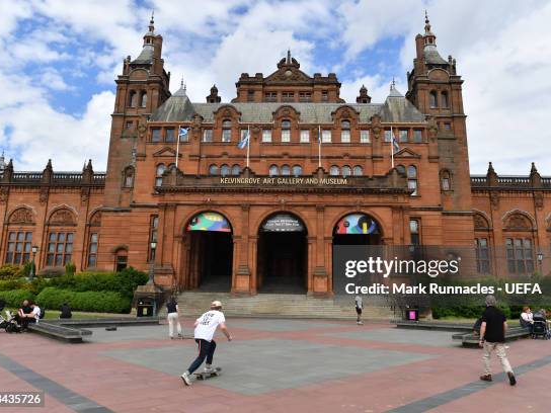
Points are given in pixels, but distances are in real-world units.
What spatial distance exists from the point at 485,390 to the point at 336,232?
28.8 m

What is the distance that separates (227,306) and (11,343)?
1887 cm

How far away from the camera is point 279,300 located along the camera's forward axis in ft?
113

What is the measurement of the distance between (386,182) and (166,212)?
2060 cm

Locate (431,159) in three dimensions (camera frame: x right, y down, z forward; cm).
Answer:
(1767, -533, 4623)

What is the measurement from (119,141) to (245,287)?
89.2ft

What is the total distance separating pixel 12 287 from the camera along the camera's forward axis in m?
38.0

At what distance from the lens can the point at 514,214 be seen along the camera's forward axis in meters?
53.5

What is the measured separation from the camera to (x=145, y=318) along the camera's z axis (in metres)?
25.0

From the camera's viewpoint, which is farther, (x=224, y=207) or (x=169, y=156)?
(x=169, y=156)

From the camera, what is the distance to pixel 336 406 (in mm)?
7769

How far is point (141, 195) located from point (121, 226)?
5251mm

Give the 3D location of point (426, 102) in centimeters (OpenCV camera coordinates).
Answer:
(1890, -1297, 5109)

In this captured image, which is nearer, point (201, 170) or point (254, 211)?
point (254, 211)

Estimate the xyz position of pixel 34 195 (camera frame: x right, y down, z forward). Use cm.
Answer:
(-3315, -148, 5666)

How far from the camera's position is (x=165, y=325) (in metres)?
24.5

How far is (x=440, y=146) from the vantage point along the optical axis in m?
49.3

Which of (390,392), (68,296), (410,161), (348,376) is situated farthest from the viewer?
(410,161)

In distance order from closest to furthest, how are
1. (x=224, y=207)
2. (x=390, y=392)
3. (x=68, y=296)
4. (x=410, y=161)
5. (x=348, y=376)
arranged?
(x=390, y=392), (x=348, y=376), (x=68, y=296), (x=224, y=207), (x=410, y=161)

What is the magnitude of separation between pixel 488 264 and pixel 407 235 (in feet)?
70.8

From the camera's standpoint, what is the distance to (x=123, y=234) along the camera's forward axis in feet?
158

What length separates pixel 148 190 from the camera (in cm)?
4619

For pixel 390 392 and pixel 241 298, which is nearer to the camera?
pixel 390 392
